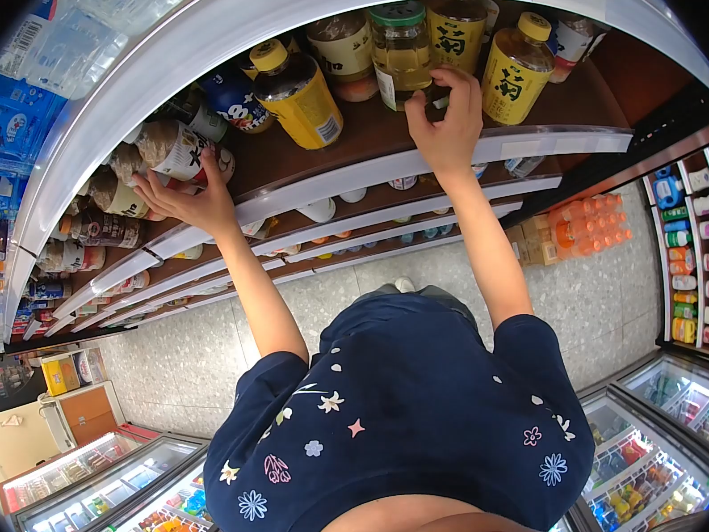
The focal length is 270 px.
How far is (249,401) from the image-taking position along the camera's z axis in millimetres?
256

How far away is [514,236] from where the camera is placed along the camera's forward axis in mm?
1108

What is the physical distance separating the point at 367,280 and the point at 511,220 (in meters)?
0.812

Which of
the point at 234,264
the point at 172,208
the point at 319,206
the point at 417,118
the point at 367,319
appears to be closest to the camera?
the point at 417,118

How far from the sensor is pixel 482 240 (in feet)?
1.042

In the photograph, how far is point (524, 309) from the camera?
0.319 m

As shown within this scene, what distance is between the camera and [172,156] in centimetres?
24.5

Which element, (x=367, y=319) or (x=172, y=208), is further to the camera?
(x=367, y=319)

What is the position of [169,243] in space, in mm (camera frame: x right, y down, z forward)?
(-335, -47, 414)

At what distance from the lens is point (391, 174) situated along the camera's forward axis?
0.335 meters

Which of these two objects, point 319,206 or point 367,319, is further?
point 319,206

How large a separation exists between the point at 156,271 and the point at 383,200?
0.839 meters

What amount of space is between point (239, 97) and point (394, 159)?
209 mm

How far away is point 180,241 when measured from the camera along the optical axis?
419mm

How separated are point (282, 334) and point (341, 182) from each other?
226 mm

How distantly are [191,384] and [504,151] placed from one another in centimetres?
256.7

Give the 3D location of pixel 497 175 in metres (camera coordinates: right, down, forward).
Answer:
(0.352, -0.228, 0.583)

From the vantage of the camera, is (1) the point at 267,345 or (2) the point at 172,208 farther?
(1) the point at 267,345

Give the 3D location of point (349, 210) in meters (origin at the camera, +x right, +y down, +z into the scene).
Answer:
(-0.013, -0.136, 0.656)

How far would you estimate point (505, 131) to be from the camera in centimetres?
27.5

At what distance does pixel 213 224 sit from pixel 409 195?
47.9 centimetres

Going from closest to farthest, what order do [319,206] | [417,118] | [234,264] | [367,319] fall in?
[417,118]
[234,264]
[367,319]
[319,206]

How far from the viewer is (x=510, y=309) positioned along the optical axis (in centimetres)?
32.4
